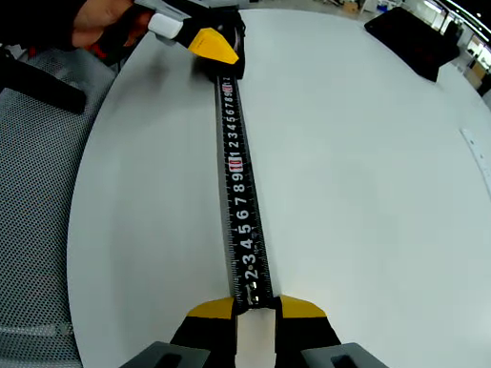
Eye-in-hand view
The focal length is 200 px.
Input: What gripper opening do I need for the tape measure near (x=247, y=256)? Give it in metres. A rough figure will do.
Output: approximately 0.02 m
